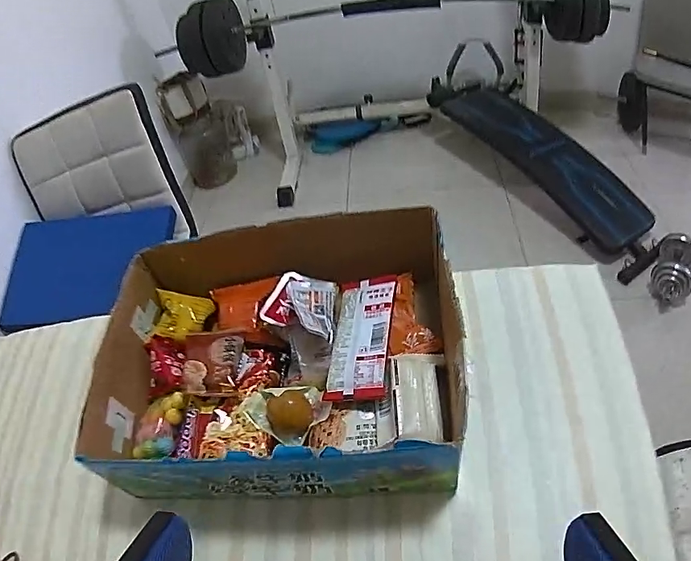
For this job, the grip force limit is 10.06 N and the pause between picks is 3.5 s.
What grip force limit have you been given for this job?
The grip force limit is 10.06 N.
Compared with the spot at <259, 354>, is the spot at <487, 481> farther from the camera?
no
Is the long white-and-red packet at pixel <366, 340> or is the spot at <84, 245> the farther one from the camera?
the spot at <84, 245>
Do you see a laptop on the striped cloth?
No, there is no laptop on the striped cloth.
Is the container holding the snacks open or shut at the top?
Open
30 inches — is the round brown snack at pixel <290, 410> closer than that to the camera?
yes
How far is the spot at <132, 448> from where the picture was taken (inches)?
17.9 inches
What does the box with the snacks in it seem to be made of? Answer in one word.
Cardboard
